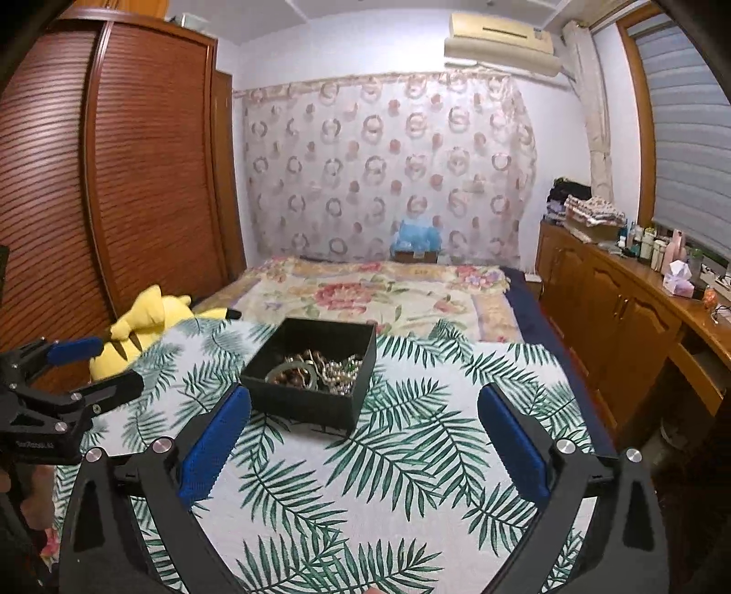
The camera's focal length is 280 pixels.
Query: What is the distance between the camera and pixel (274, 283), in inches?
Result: 53.4 inches.
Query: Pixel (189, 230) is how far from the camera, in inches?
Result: 43.6 inches.
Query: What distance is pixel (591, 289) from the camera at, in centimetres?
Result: 117.0 centimetres.
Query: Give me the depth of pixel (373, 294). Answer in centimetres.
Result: 124.3 centimetres.
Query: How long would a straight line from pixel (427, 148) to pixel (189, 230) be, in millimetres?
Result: 1662 millimetres.
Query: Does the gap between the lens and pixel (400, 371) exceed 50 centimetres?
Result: No.
